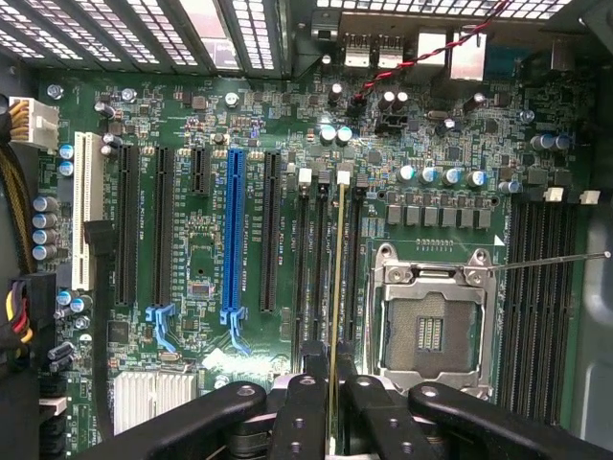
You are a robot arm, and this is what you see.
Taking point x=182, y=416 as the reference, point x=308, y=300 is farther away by 5 in.
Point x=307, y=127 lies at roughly 9 in from the camera.
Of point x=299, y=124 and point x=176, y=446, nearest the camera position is point x=176, y=446.
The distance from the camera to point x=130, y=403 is 8 in.
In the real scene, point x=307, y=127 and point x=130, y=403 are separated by 7 in, point to point.
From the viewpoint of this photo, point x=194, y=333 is 9 in away.
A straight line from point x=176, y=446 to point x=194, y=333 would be 6 in long.
